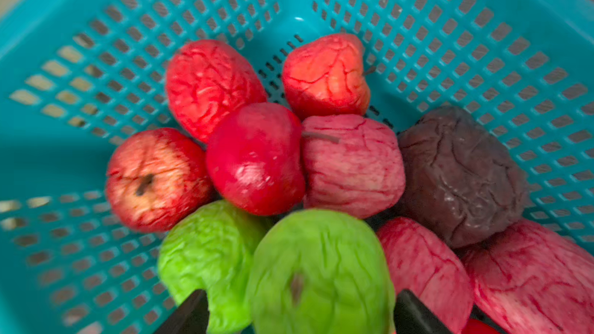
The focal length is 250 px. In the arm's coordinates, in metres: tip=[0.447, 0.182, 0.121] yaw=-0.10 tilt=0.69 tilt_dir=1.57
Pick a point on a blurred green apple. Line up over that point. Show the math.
Blurred green apple: pixel (320, 292)
Spot straight below the gripper: (309, 300)
Error right in the picture: about 0.005 m
Error up in the picture: about 0.008 m
Picture right, in the arm's axes = (cos(yaw), sin(yaw)) = (cos(-0.10), sin(-0.10)) = (0.995, -0.100)
Picture up, in the arm's axes = (-sin(yaw), cos(yaw)) = (0.100, 0.995)
Move = error right * picture right + error up * picture up = 0.005 * (0.995, -0.100) + 0.008 * (0.100, 0.995) = (0.006, 0.007) m
Goal = tip + move = (0.447, 0.182) + (0.006, 0.007) = (0.453, 0.189) m
Distance to move = sqrt(0.006^2 + 0.007^2) = 0.009 m
Lined up already (within 0.02 m)? 0.009 < 0.02, so yes
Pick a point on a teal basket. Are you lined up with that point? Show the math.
Teal basket: pixel (537, 53)
Spot straight below the gripper: (309, 300)
Error right in the picture: about 0.107 m
Error up in the picture: about 0.100 m
Picture right, in the arm's axes = (cos(yaw), sin(yaw)) = (cos(-0.10), sin(-0.10)) = (0.995, -0.100)
Picture up, in the arm's axes = (-sin(yaw), cos(yaw)) = (0.100, 0.995)
Move = error right * picture right + error up * picture up = 0.107 * (0.995, -0.100) + 0.100 * (0.100, 0.995) = (0.116, 0.089) m
Goal = tip + move = (0.447, 0.182) + (0.116, 0.089) = (0.563, 0.271) m
Distance to move = sqrt(0.116^2 + 0.089^2) = 0.146 m
Lined up (within 0.02 m)? 0.146 >= 0.02, so no
